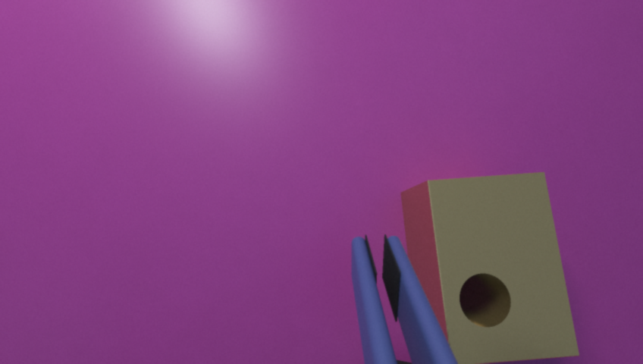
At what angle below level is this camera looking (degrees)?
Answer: 81 degrees
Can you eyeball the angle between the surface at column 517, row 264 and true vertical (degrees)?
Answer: 90 degrees
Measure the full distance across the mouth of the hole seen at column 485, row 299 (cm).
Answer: 2.8 centimeters
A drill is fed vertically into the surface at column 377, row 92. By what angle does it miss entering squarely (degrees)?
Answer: 0 degrees
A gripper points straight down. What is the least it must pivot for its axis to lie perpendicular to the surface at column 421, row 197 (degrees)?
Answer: 90 degrees
